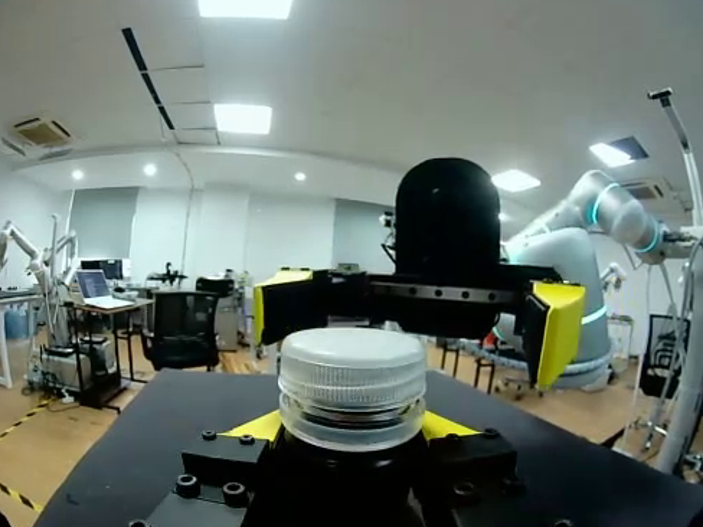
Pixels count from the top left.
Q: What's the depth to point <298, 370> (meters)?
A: 0.07 meters
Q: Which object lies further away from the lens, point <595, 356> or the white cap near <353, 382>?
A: Point <595, 356>
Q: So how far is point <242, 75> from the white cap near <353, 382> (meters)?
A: 2.22 meters
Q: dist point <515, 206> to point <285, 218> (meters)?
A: 3.18 meters
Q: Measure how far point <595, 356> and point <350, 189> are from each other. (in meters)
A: 3.67 meters
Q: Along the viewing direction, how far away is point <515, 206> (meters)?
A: 3.87 meters
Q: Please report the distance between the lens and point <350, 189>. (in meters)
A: 3.75 meters
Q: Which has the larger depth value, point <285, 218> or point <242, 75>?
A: Point <285, 218>
